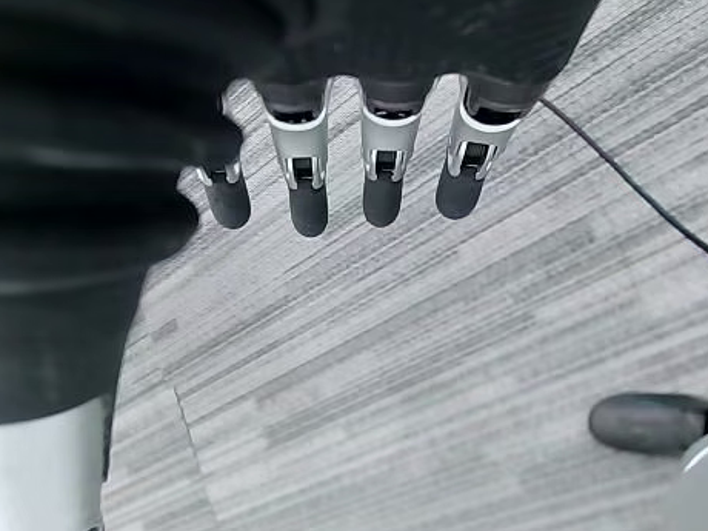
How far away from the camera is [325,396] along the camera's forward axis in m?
0.656

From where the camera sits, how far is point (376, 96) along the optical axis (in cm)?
13.8

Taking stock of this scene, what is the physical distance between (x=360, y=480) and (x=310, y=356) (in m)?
0.181

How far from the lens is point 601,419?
0.552m

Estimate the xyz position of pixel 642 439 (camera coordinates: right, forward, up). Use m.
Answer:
(0.296, 0.532, -0.183)

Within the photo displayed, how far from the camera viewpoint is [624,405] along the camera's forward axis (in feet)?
1.795

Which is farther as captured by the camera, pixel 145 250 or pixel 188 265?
pixel 188 265

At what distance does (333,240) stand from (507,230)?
0.218 m

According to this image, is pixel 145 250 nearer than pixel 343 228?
Yes

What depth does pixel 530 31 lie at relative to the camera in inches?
3.14

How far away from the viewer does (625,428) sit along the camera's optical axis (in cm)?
53.9

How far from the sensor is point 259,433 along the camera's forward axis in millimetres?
681

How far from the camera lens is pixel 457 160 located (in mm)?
160

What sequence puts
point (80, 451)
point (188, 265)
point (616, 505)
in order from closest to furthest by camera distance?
point (80, 451), point (616, 505), point (188, 265)

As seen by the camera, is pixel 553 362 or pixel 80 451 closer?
pixel 80 451

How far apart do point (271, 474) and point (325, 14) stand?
692 millimetres

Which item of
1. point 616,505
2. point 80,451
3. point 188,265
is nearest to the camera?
point 80,451

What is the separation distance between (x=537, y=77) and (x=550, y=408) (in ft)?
1.800

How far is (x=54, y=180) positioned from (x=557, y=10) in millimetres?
71

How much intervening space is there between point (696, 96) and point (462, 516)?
53.0 centimetres

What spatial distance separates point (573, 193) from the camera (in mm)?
610

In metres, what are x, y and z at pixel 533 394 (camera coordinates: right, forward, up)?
(0.205, 0.583, -0.151)

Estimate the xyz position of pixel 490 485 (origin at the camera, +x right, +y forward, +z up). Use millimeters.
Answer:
(161, 576, -262)
